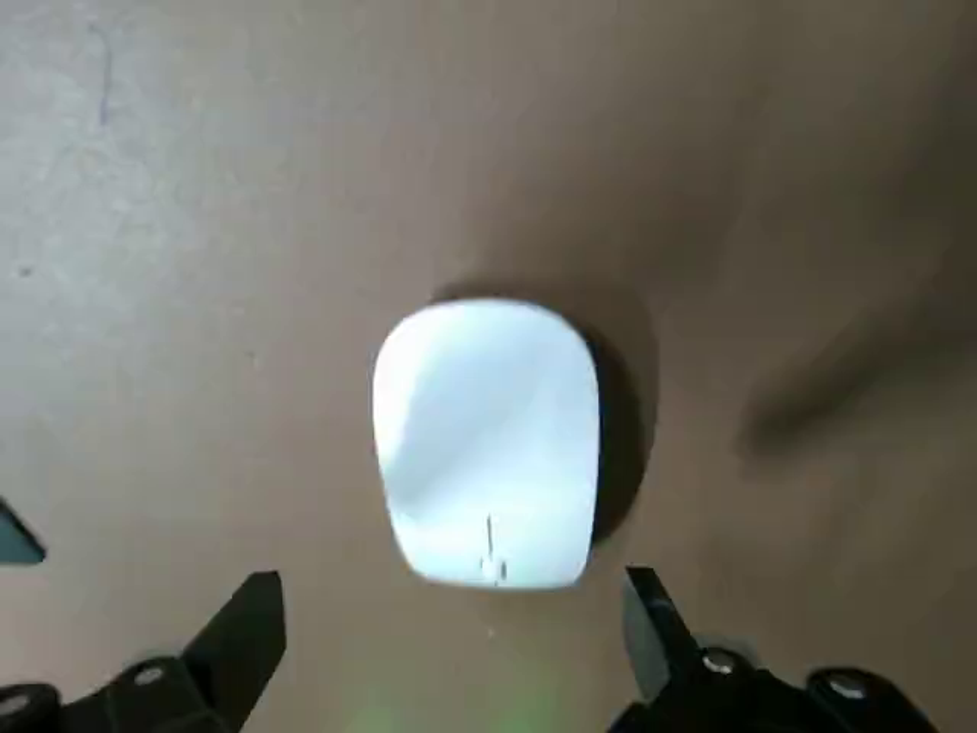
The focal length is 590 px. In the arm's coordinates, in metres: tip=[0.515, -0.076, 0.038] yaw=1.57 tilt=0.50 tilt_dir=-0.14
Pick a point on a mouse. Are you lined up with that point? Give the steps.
Mouse: pixel (489, 442)
Spot straight below the gripper: (465, 522)
Offset right in the picture ≈ 0.007 m
Offset up in the picture ≈ 0.029 m
Picture right, in the arm's axes = (cos(yaw), sin(yaw)) = (cos(1.57), sin(1.57)) = (0.001, 1.000)
Picture up, in the arm's axes = (-sin(yaw), cos(yaw)) = (-1.000, 0.001)
Move = offset right × picture right + offset up × picture up = 0.007 × (0.001, 1.000) + 0.029 × (-1.000, 0.001) = (-0.029, 0.007) m
Target = tip + move = (0.515, -0.076) + (-0.029, 0.007) = (0.486, -0.069) m
Distance to move = √((-0.029)² + 0.007²) = 0.030 m
Lined up (within 0.02 m)? 0.030 ≥ 0.02, so no
